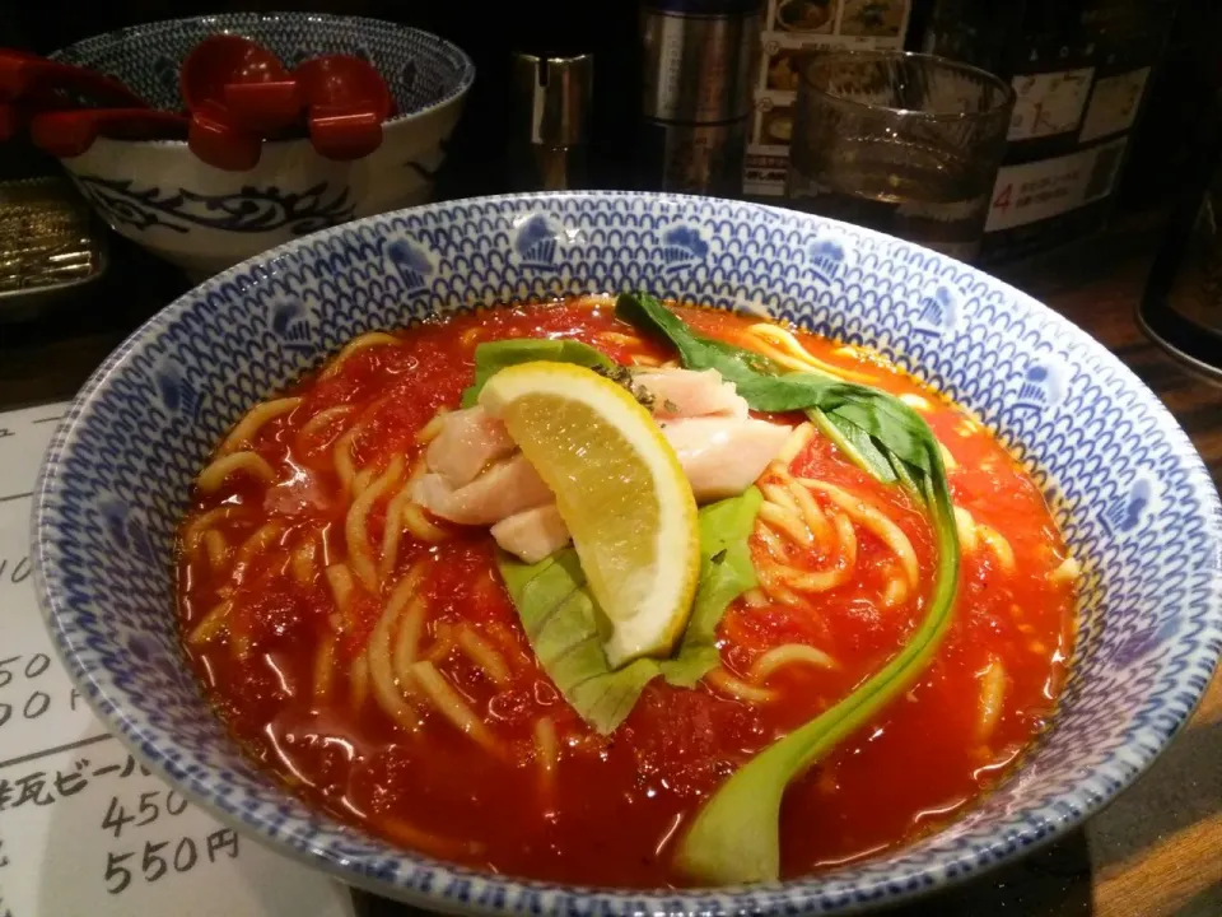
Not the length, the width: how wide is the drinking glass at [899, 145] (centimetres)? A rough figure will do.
6 cm, roughly.

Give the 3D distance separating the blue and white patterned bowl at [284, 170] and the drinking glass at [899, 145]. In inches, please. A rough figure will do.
Close to 7 in.

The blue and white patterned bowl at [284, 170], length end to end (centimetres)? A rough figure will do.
11 cm or so.

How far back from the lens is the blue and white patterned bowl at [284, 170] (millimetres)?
Its depth is about 367 mm.

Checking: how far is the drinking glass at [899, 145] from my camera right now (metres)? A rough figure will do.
Somewhere near 0.41 m.

